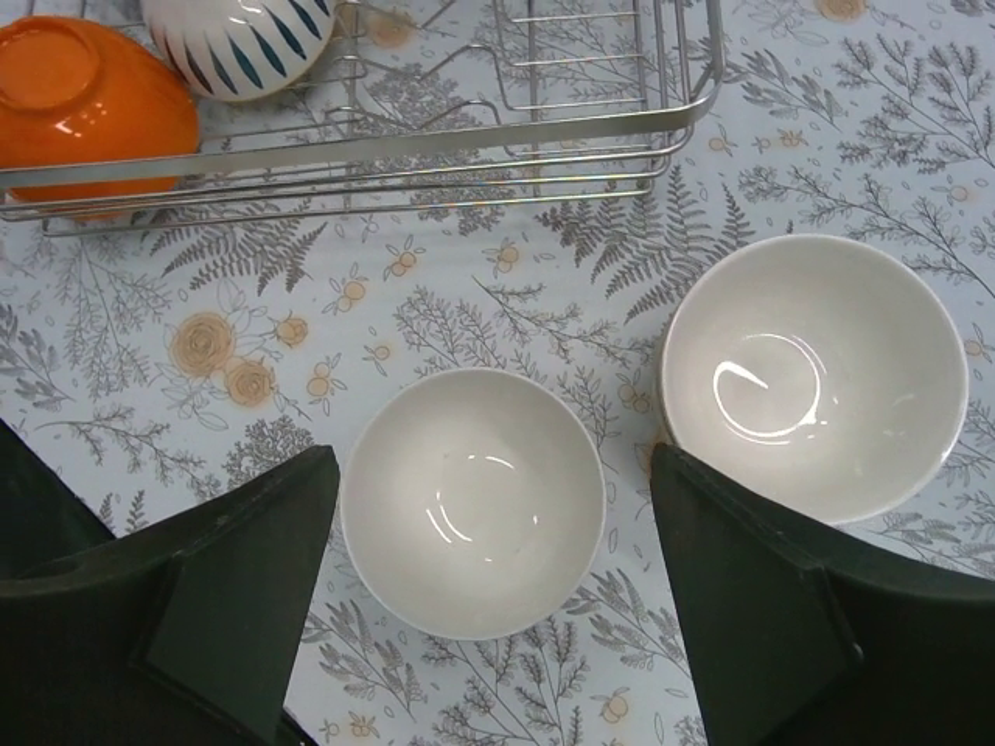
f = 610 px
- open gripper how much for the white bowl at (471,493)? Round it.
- 12 centimeters
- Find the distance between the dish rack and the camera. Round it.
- 38 centimeters
